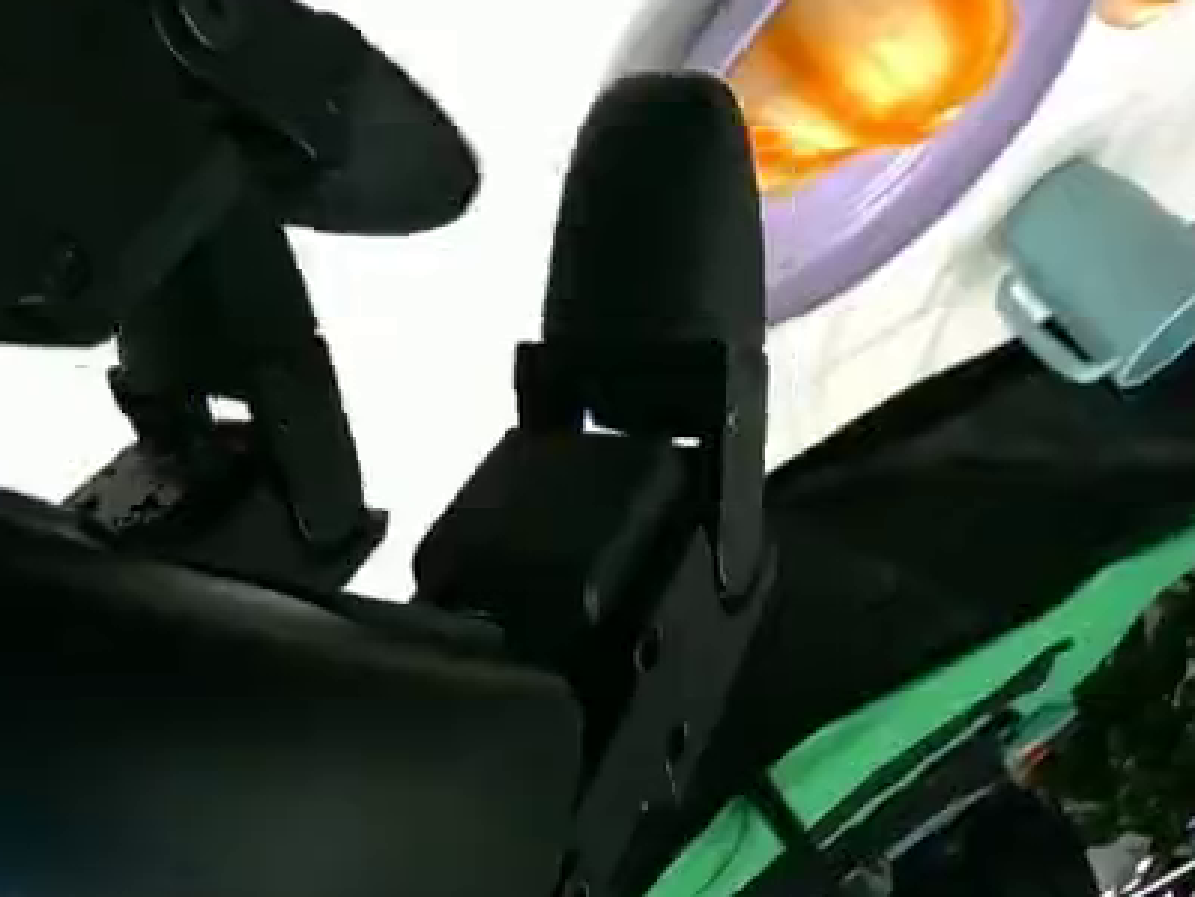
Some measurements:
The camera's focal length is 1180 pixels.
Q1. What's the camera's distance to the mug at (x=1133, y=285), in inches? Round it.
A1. 22 inches.

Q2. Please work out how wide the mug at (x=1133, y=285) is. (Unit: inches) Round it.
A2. 5 inches.

